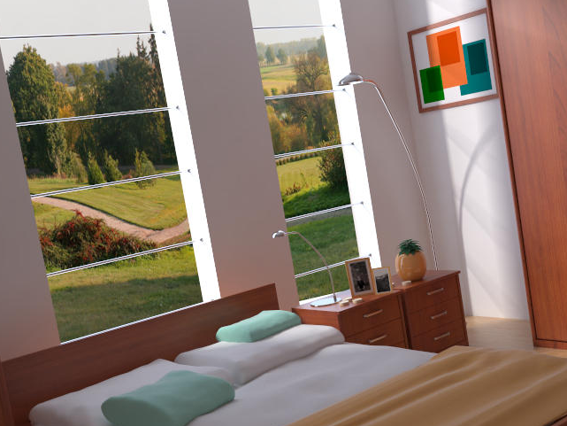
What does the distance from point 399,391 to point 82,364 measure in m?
1.49

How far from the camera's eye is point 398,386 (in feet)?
8.92

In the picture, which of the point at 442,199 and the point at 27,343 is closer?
the point at 27,343

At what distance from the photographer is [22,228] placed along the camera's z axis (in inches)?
141

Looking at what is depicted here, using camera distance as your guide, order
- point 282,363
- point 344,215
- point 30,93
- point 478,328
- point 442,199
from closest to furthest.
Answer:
1. point 282,363
2. point 478,328
3. point 442,199
4. point 30,93
5. point 344,215

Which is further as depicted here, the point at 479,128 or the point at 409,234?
the point at 409,234

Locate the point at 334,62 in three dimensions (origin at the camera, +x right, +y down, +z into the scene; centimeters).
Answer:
(32, -94, 492)

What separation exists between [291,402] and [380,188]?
2.32m

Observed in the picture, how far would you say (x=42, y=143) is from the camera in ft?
19.0

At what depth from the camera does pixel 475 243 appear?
16.0ft

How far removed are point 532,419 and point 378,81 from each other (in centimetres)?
303

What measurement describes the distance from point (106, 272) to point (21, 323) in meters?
2.47

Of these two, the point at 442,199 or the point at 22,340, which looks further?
the point at 442,199

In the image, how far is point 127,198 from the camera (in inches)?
241

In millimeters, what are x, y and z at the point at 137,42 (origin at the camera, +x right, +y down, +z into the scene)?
(-1132, -1324, 6177)

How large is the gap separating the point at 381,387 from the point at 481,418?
486 mm

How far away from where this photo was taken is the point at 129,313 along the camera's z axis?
6097 millimetres

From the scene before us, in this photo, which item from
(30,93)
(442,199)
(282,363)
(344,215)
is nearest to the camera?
(282,363)

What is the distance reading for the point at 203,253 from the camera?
4.24 metres

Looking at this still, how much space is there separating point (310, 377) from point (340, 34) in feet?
8.16

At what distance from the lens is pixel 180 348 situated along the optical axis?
147 inches

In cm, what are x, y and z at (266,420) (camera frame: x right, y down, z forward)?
(-6, 72, 270)

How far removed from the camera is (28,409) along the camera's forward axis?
330cm
